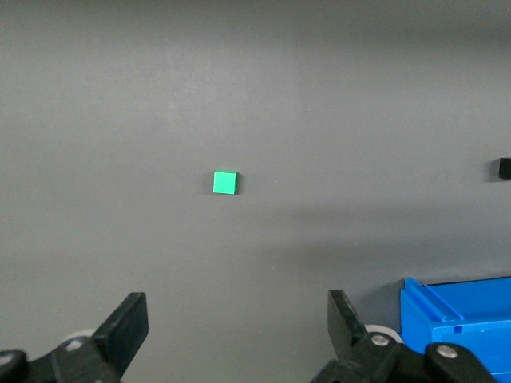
To touch the green cube near 224,179, the robot must shift its gripper 1.8 inches left, 2.3 inches up and 14.2 inches forward.
